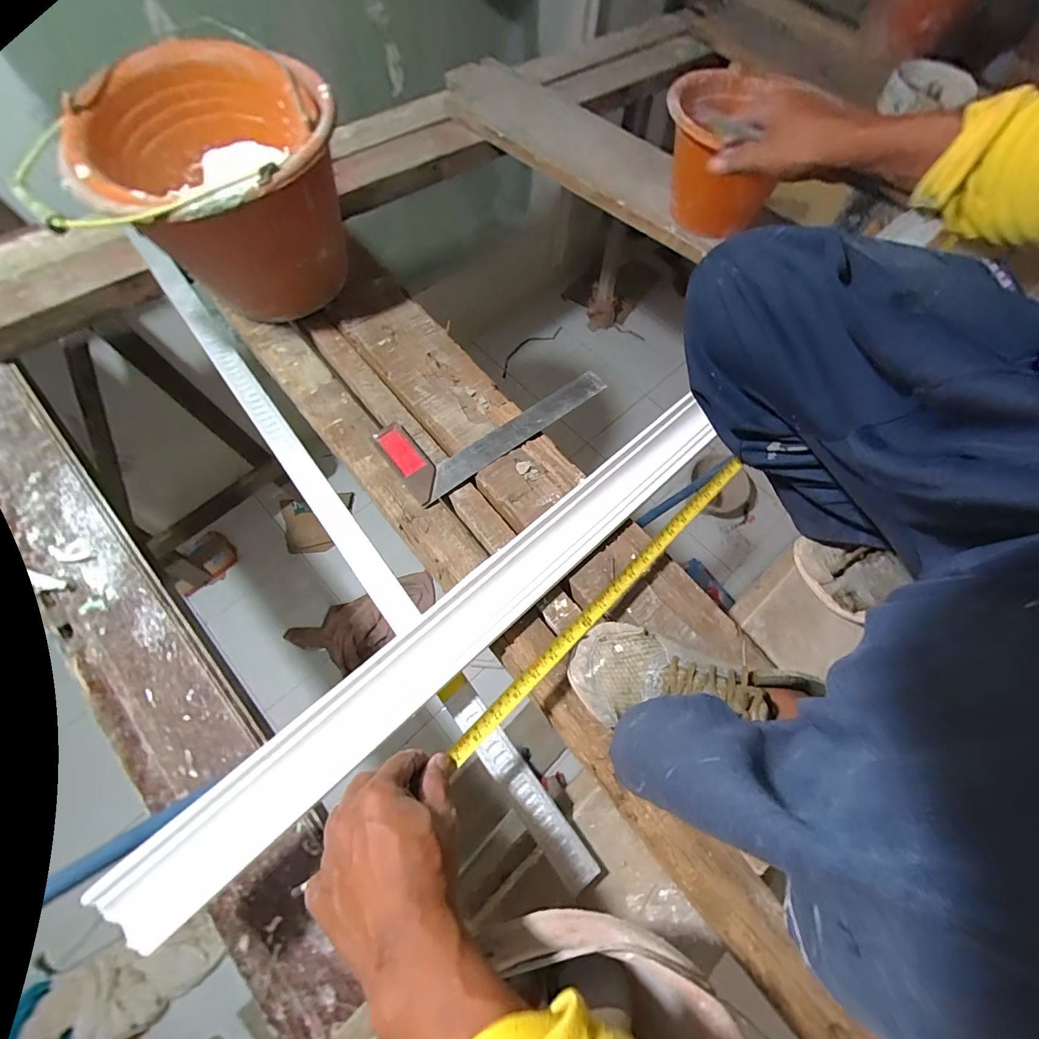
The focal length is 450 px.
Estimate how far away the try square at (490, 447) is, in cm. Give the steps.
Endpoints: (403, 484), (591, 372)
Real span ~ 28.8 cm
Span in the image = sqrt((591 - 403)**2 + (484 - 372)**2) = 219 px
Depth = focal length * real span / span in the image = 450 * 28.8 / 219 = 59.2 cm
